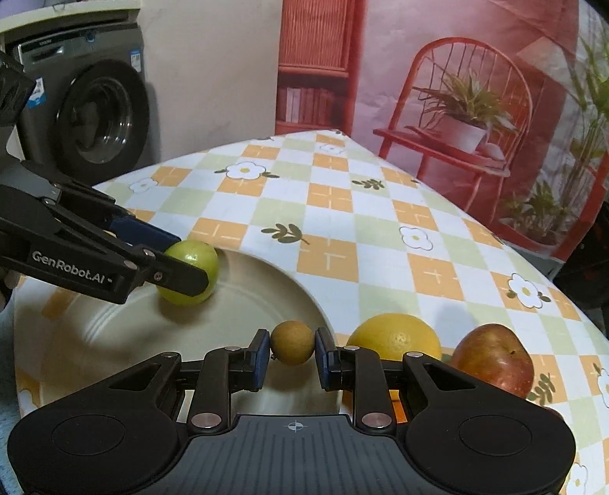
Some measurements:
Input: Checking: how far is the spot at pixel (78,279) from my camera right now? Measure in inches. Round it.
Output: 4 in
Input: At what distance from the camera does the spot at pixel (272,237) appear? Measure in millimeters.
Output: 282 mm
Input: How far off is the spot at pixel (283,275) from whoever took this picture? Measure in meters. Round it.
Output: 0.21 m
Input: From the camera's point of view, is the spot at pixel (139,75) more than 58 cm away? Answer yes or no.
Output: Yes
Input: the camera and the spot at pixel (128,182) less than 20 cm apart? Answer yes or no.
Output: No
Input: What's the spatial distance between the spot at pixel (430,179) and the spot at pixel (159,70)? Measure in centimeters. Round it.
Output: 111 cm
